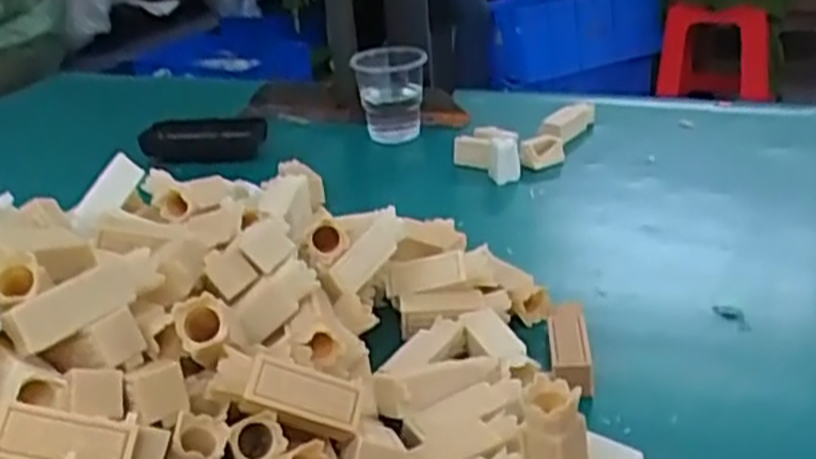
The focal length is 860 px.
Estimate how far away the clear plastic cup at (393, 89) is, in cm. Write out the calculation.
Edge pixels: (388, 46), (388, 144)
True size ≈ 9.1 cm
Size in the image = 144 − 46 = 98 px
Depth = focal length × true size / size in the image = 860 × 9.1 / 98 = 79.9 cm
